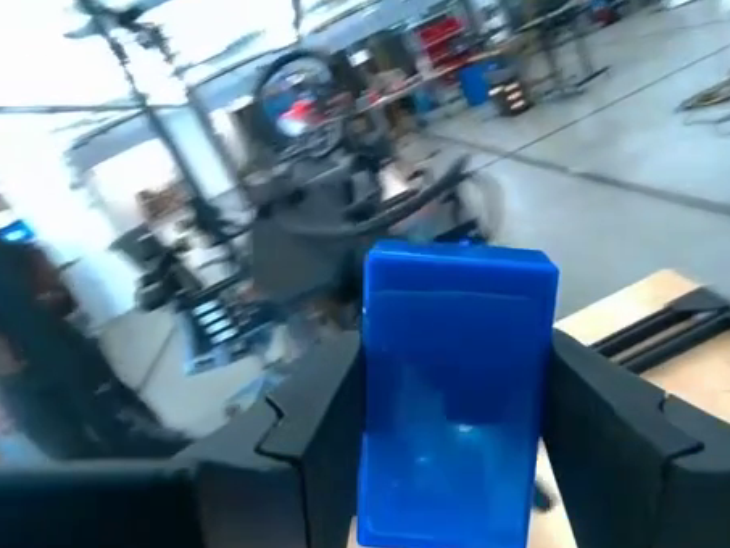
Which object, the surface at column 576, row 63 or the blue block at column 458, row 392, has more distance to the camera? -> The surface at column 576, row 63
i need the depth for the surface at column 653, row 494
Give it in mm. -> 61 mm
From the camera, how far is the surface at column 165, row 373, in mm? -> 3795 mm
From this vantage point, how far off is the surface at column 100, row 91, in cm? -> 463.0 cm
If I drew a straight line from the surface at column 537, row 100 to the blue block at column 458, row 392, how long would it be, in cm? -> 619.4 cm
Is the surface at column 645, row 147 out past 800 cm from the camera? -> No
